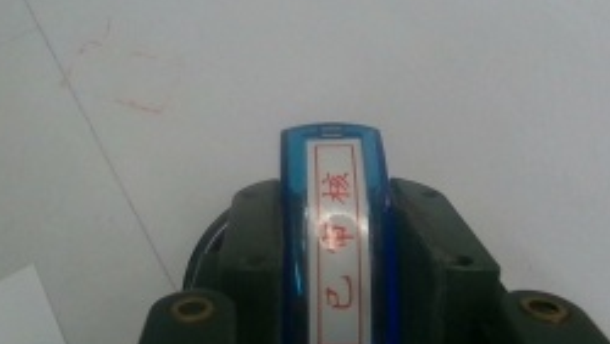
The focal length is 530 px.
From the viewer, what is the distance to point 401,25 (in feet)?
0.693

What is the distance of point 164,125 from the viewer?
0.620 feet

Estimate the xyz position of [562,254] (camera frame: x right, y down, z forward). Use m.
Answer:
(0.080, 0.026, 0.167)

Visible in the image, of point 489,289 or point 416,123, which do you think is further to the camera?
point 416,123

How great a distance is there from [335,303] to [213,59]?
13.9cm

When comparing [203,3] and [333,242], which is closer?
[333,242]

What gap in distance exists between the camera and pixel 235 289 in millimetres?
75

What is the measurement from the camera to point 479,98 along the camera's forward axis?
0.641 feet

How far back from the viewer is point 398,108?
0.193 metres

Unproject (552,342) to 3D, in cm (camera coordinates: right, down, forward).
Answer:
(3.0, 2.1, 6.5)

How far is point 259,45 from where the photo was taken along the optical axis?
0.678 feet

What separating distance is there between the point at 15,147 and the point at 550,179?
0.185 m

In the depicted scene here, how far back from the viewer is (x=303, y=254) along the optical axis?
89 mm

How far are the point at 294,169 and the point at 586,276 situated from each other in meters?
0.116

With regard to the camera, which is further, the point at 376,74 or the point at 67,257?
the point at 376,74

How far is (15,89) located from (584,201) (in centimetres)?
20.6

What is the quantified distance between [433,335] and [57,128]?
160 mm

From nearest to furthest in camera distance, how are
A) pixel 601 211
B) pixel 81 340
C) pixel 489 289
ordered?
pixel 489 289 → pixel 81 340 → pixel 601 211

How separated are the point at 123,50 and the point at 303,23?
7.1cm

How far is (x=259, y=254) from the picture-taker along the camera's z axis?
0.259ft

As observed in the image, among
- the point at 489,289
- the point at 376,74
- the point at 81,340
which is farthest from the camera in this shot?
the point at 376,74

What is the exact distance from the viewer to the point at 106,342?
15.3 centimetres

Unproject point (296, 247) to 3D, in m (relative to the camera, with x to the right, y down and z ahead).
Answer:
(-0.002, 0.013, 0.090)
